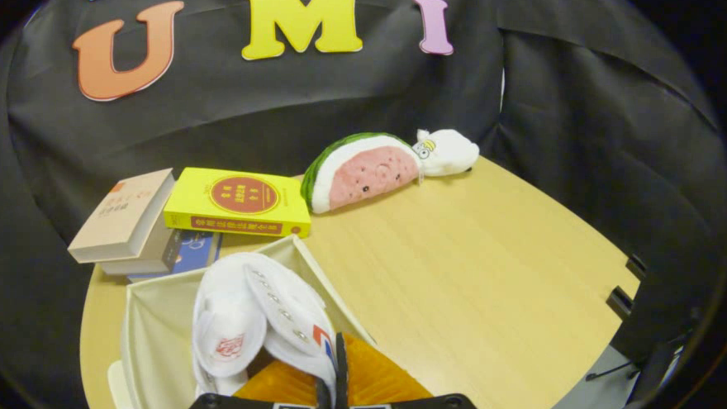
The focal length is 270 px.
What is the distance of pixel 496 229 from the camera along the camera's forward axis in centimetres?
51.7

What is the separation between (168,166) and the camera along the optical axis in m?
0.567

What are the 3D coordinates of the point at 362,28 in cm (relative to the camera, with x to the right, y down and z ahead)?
(1.1, -60.3, 62.2)

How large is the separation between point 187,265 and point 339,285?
260mm

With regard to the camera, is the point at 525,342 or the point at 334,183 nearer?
the point at 525,342

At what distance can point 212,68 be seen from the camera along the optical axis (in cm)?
50.5

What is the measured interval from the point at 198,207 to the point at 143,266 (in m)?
0.159

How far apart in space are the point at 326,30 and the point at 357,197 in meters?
0.553

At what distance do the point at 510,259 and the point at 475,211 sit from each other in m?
0.174

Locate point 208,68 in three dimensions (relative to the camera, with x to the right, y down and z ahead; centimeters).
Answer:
(-37.8, -40.5, 49.9)

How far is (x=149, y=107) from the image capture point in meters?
0.465

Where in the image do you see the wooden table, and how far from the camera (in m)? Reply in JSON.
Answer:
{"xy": [482, 287], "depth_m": 0.383}

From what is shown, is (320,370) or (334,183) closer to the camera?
(320,370)

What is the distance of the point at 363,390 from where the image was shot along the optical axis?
7.8 centimetres

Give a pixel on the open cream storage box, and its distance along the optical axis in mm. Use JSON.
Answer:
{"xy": [160, 328], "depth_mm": 191}

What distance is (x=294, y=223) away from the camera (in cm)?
44.8

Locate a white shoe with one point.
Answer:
(255, 311)

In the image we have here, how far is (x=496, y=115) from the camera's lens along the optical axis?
108.3 cm

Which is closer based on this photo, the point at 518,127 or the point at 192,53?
the point at 192,53

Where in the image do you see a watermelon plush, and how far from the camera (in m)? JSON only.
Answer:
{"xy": [360, 169], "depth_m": 0.525}

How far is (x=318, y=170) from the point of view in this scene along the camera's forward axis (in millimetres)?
509

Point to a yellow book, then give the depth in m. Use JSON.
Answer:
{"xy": [239, 202], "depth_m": 0.433}

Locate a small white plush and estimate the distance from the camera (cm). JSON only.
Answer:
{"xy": [448, 152], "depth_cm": 64.6}
